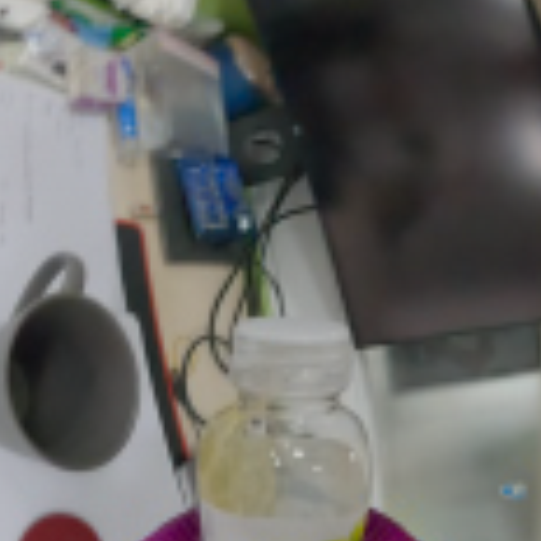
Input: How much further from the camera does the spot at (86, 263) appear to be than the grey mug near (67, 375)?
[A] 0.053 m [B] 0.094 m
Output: [B] 0.094 m
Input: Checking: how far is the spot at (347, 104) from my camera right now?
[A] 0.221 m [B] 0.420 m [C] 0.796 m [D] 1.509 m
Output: [B] 0.420 m
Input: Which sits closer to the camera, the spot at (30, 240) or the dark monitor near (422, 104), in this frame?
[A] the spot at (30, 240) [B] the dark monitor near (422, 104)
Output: [A] the spot at (30, 240)
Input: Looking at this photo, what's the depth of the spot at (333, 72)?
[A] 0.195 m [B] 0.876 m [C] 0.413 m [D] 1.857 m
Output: [C] 0.413 m
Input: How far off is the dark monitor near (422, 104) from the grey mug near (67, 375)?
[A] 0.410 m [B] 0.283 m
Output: [A] 0.410 m
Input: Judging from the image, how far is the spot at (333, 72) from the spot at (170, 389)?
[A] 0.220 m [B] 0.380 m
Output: [B] 0.380 m
